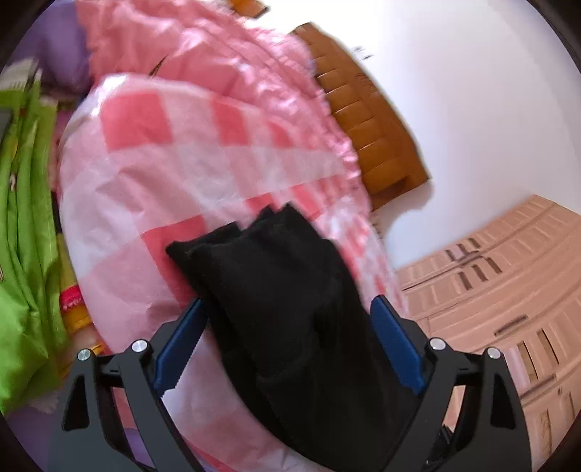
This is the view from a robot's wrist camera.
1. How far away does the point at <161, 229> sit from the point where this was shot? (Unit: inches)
4.6
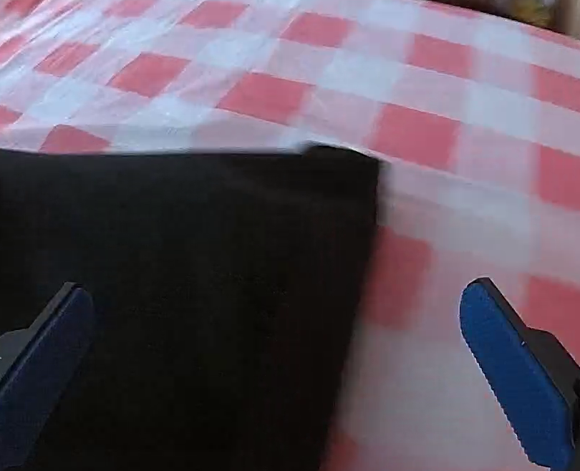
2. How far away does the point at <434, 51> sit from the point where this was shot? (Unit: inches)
13.4
